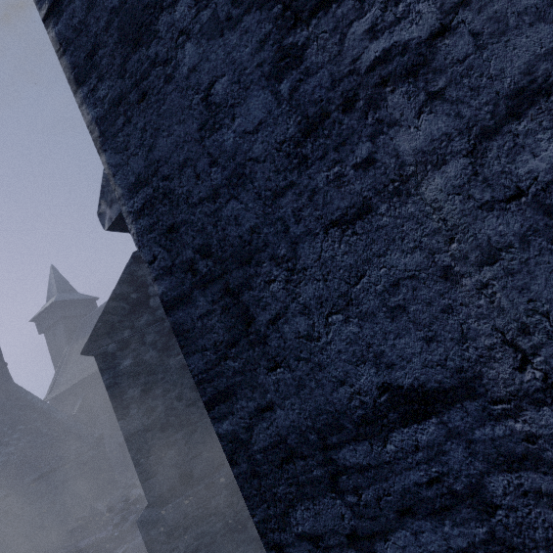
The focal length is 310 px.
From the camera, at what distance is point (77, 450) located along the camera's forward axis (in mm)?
15612

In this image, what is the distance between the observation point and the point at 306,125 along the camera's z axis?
1.48 meters

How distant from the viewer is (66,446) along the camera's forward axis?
15422mm

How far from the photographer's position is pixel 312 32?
1.46 meters

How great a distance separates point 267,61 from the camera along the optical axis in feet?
5.11

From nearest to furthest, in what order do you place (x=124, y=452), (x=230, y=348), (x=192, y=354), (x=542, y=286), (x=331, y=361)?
1. (x=542, y=286)
2. (x=331, y=361)
3. (x=230, y=348)
4. (x=192, y=354)
5. (x=124, y=452)

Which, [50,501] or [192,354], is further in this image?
[50,501]

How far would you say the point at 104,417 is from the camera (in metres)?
22.6

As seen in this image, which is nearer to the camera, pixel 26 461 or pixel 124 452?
pixel 26 461

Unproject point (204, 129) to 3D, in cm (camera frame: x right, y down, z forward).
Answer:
(-40, -82, 173)

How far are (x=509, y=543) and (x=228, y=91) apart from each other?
2.34 m

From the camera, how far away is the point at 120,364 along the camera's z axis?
4.91 m

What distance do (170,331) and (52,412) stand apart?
59.2 feet

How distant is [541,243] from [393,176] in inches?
22.9

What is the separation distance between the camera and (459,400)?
1.26 metres

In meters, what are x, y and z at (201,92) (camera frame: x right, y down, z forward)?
(-0.42, -1.03, 1.73)

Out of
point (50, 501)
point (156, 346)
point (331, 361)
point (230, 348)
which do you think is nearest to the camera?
point (331, 361)

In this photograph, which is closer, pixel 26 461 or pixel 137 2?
pixel 137 2

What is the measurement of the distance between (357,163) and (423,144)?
266mm

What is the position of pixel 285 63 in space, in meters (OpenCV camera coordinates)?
(0.04, -1.04, 1.52)

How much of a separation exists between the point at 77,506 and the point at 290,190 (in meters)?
19.8

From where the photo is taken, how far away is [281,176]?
155 cm

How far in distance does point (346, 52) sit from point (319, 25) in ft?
0.66
